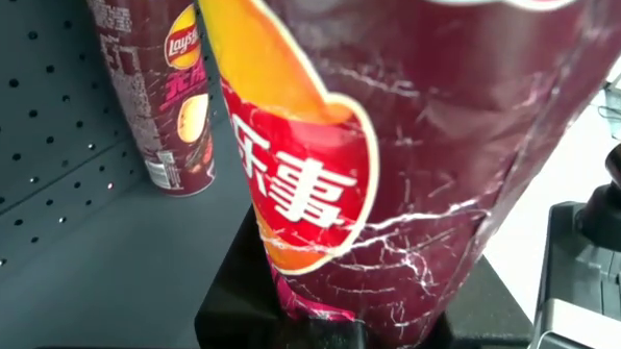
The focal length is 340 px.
Would you say pixel [72, 222] or pixel [24, 88] is farther from the camera? -> pixel [72, 222]
Is pixel [595, 266] in front of pixel [3, 172], as seen from the camera? (Y/N) -> N
I'd like the distance from the camera to pixel [15, 70]. No need to be exact. -> approx. 22 centimetres
distance from camera to pixel [50, 41]? No need to be exact. -> approx. 24 centimetres
what depth is pixel [32, 310] at
No need to be exact. -> approx. 25 centimetres
Roughly how far is pixel [72, 222] from pixel [32, 310] in the actual scene? No need to be exact. -> approx. 8 centimetres
Pixel [3, 172] to pixel [24, 88], how far? No need to be exact. -> approx. 6 centimetres
